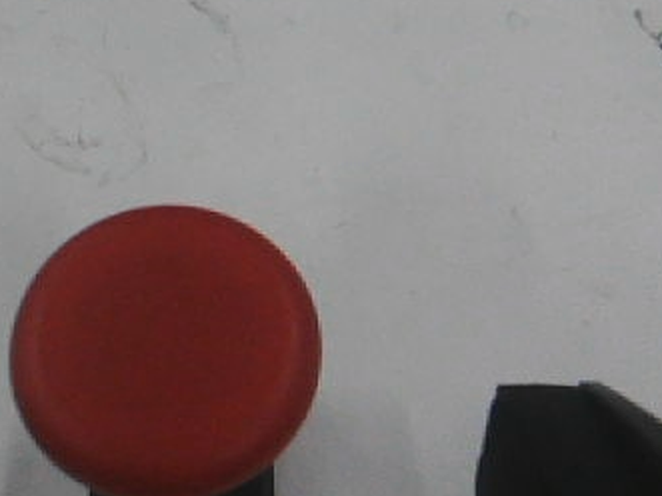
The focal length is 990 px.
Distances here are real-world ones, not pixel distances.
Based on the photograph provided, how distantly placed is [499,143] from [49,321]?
0.133 meters

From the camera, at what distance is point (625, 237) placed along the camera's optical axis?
22.0 cm

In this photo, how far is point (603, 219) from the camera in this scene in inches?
8.71

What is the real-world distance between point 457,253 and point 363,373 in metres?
0.034

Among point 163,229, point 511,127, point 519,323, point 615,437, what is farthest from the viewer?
point 511,127

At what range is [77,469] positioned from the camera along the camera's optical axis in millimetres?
115

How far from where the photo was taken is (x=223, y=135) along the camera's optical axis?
0.223 m

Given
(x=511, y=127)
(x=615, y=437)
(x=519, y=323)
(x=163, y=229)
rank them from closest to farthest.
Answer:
(x=615, y=437) < (x=163, y=229) < (x=519, y=323) < (x=511, y=127)

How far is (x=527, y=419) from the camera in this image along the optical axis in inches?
4.36

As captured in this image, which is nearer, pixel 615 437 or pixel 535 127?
pixel 615 437

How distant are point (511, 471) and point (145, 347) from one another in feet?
0.145

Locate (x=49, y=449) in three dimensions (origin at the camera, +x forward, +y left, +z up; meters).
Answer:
(0.116, 0.033, -0.024)

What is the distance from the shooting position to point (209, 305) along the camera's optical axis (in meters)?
0.123

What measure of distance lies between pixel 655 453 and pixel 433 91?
146mm

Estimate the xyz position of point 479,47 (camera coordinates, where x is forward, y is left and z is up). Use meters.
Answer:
(0.239, -0.035, 0.048)

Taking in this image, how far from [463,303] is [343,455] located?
41mm

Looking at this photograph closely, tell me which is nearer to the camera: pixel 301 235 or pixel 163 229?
pixel 163 229

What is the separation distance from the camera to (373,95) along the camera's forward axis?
0.759 feet

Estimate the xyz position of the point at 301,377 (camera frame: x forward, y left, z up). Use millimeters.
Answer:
(121, 4, -16)

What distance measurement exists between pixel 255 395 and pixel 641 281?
122 mm

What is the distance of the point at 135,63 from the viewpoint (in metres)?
0.229

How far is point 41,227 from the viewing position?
0.684 ft

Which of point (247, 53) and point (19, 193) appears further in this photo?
point (247, 53)
